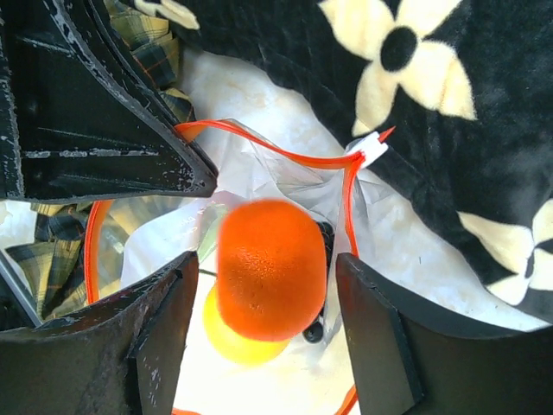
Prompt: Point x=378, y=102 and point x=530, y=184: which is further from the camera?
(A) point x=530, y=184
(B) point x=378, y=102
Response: B

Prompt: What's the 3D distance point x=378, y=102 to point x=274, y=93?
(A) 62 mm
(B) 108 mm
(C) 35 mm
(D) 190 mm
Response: D

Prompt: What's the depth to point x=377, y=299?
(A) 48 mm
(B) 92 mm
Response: B

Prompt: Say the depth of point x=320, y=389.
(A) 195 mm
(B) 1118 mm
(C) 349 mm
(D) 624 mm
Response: C

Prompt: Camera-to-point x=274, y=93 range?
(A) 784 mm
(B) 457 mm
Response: B

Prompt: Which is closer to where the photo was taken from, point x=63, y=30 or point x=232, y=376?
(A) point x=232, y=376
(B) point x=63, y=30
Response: B

